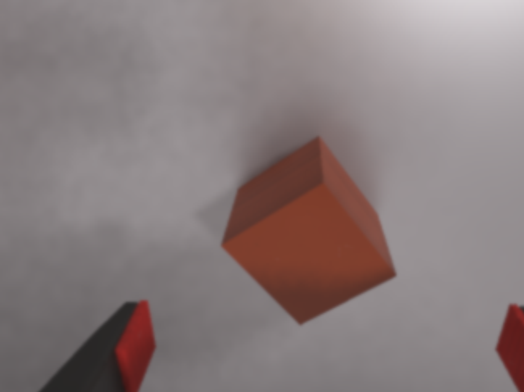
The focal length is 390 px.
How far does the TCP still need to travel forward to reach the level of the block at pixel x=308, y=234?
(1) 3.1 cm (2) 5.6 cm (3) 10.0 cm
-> (1) 3.1 cm
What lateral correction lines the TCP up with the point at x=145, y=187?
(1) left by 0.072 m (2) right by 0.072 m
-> (1) left by 0.072 m
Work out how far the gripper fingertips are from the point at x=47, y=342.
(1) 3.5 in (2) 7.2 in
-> (2) 7.2 in
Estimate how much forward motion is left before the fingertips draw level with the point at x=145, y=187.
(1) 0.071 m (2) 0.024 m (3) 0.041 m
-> (1) 0.071 m
